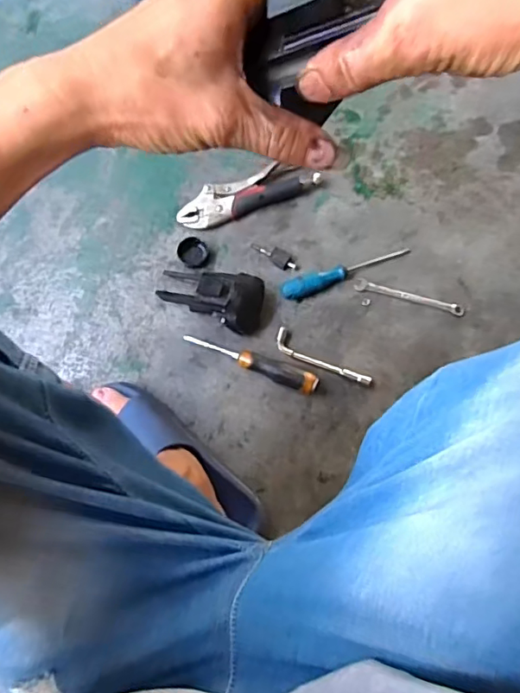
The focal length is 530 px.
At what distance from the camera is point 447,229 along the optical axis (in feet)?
2.61

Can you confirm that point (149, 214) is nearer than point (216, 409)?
No

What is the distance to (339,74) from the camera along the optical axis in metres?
0.25

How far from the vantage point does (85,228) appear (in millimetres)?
809

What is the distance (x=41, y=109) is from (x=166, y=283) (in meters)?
0.54

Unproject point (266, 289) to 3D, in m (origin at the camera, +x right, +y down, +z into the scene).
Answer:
(0.009, -0.082, 0.770)

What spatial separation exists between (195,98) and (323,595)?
29.1cm

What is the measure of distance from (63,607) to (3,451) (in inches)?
4.68

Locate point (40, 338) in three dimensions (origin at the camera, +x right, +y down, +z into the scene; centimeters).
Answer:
(-31.8, -1.1, 76.5)

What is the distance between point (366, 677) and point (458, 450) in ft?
0.46

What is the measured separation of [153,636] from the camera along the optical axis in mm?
357

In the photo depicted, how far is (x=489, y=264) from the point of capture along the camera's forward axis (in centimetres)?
77.4

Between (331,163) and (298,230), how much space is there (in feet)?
1.70

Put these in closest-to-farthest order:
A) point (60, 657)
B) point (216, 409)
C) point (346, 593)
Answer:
1. point (346, 593)
2. point (60, 657)
3. point (216, 409)

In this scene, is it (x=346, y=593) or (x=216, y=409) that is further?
(x=216, y=409)

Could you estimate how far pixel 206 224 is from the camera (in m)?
0.80

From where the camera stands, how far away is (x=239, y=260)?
78.4cm

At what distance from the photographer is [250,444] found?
0.72 meters

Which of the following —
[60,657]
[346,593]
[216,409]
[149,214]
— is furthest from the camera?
[149,214]

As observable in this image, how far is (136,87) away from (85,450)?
8.89 inches

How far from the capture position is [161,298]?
0.77m

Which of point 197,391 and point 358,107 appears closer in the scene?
point 197,391

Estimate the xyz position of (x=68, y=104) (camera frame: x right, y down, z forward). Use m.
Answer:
(-0.085, -0.108, 0.239)
